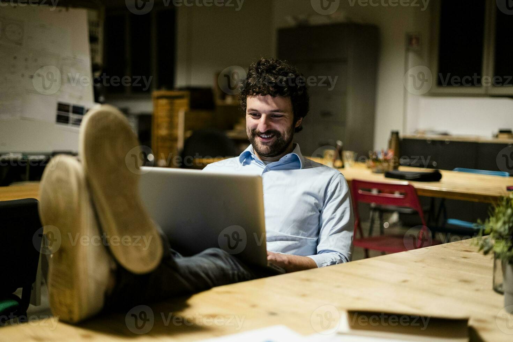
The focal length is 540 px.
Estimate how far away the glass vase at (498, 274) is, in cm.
116.9
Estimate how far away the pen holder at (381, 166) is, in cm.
402.7
